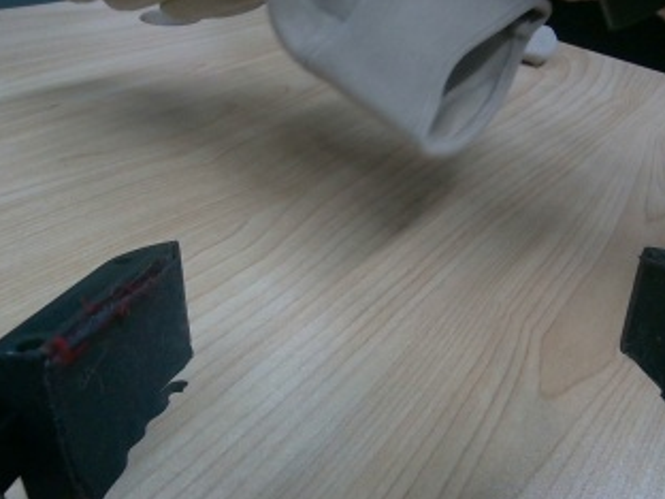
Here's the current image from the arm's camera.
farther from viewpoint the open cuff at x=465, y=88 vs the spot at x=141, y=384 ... The open cuff at x=465, y=88
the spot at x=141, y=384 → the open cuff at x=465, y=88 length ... 15.4 cm
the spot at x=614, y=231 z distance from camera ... 20.5 cm
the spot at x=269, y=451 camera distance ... 12.5 cm
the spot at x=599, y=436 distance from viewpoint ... 13.0 cm
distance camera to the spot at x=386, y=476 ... 12.1 cm
